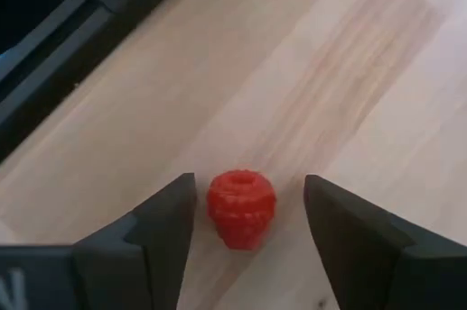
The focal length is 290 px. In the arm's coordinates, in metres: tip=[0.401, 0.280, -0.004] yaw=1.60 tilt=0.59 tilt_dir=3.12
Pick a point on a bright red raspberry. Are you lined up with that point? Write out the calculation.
Bright red raspberry: pixel (242, 207)
Going straight down, the gripper lands at: (250, 196)
Gap right in the picture ≈ -0.004 m
Gap up in the picture ≈ -0.005 m
Picture right, in the arm's axes = (cos(yaw), sin(yaw)) = (cos(1.60), sin(1.60)) = (-0.029, 1.000)
Picture up, in the arm's axes = (-sin(yaw), cos(yaw)) = (-1.000, -0.029)
Move = gap right · picture right + gap up · picture up = -0.004 · (-0.029, 1.000) + (-0.005) · (-1.000, -0.029) = (0.005, -0.004) m
Target = tip + move = (0.401, 0.280) + (0.005, -0.004) = (0.406, 0.276) m
Length of the move = √(0.005² + (-0.004)²) = 0.006 m
Lined up (within 0.02 m)? 0.006 < 0.02, so yes
